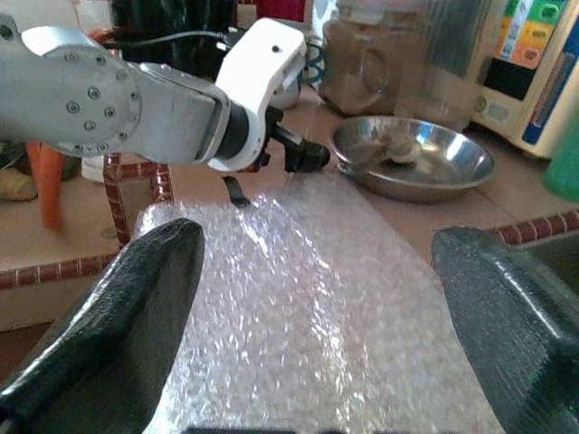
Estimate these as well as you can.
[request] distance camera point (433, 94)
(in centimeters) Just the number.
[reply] 44.4
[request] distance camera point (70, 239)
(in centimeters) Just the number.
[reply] 42.6
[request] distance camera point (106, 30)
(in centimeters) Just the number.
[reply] 44.4
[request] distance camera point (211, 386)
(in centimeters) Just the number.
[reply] 16.8
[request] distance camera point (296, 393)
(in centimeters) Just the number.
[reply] 16.5
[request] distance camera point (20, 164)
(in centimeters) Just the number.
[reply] 49.7
